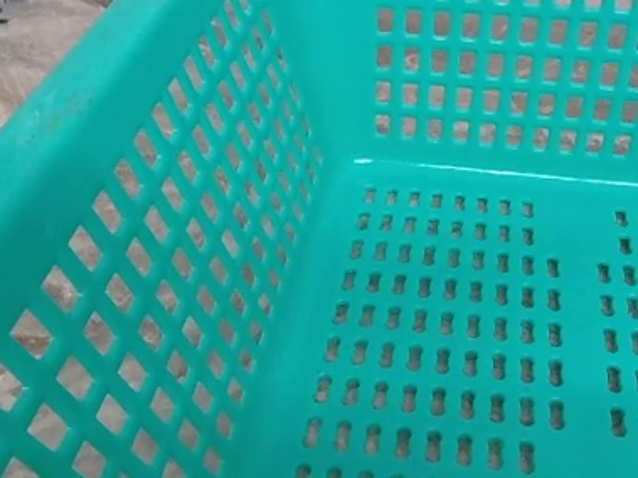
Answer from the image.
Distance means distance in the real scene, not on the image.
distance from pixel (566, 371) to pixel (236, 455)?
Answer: 10.5 centimetres.
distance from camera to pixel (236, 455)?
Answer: 18.9 centimetres.
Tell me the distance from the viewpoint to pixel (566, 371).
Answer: 20.1 centimetres.
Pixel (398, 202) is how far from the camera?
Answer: 26.4 centimetres.
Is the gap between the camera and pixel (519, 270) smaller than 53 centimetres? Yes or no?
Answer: Yes.
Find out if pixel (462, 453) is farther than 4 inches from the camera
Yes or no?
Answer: Yes.
